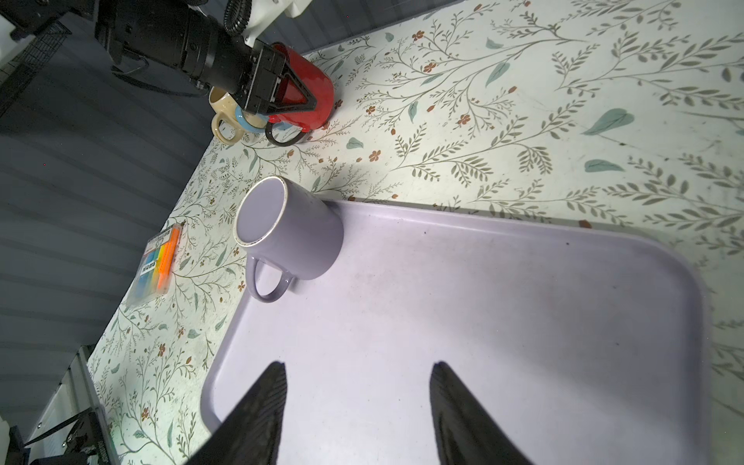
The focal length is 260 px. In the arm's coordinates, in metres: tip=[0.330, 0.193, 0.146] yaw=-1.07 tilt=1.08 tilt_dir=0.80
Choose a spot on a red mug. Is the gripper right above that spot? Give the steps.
Red mug: at (319, 86)
Where the gripper would land: (444, 383)
Offset right in the picture ≈ -0.099 m
Offset up in the picture ≈ 0.340 m
Picture right, in the arm's axes = (cos(yaw), sin(yaw)) = (cos(-1.07), sin(-1.07)) = (0.480, -0.877)
Picture up, in the arm's axes = (-sin(yaw), cos(yaw)) = (0.877, 0.480)
Move = offset right * picture right + offset up * picture up = -0.099 * (0.480, -0.877) + 0.340 * (0.877, 0.480) = (0.251, 0.250) m
New position = tip + move = (0.330, 0.193) + (0.251, 0.250) = (0.581, 0.443) m
Length of the move = sqrt(0.251^2 + 0.250^2) = 0.354 m
Lined up (within 0.02 m)? 0.354 >= 0.02, so no
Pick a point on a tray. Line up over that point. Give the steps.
Tray: at (523, 322)
Where the gripper would land: (444, 383)
Offset right in the picture ≈ 0.063 m
Offset up in the picture ≈ 0.034 m
Picture right, in the arm's axes = (cos(yaw), sin(yaw)) = (cos(-1.07), sin(-1.07)) = (0.480, -0.877)
Picture up, in the arm's axes = (-sin(yaw), cos(yaw)) = (0.877, 0.480)
Move = offset right * picture right + offset up * picture up = 0.063 * (0.480, -0.877) + 0.034 * (0.877, 0.480) = (0.060, -0.039) m
New position = tip + move = (0.330, 0.193) + (0.060, -0.039) = (0.390, 0.154) m
Length of the move = sqrt(0.060^2 + (-0.039)^2) = 0.072 m
Lined up already (within 0.02 m)? 0.072 >= 0.02, so no
